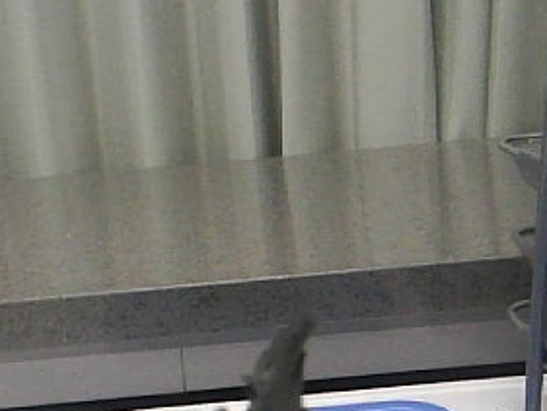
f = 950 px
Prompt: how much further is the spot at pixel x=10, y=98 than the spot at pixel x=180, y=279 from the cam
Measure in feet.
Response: Roughly 1.8 feet.

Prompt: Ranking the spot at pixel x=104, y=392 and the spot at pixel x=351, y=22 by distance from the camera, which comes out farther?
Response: The farther one is the spot at pixel x=351, y=22.

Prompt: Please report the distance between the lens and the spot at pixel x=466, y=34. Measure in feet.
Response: Approximately 4.2 feet.

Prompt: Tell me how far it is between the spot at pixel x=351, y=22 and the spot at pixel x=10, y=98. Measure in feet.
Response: I get 1.5 feet.

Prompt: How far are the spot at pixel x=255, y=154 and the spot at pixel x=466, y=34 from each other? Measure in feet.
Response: Best guess: 1.0 feet.

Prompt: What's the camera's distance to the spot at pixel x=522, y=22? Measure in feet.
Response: About 4.2 feet from the camera.

